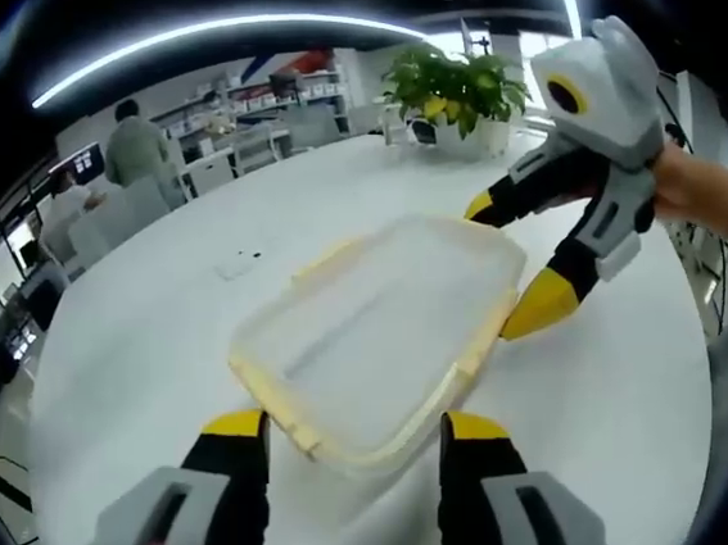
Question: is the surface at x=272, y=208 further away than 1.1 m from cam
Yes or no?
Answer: no

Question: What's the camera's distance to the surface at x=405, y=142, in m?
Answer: approx. 0.855 m

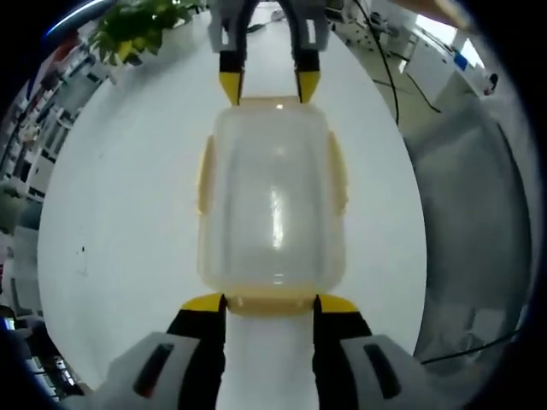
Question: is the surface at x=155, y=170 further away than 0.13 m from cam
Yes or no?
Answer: yes

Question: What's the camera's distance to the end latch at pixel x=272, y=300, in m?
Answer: approx. 0.107 m

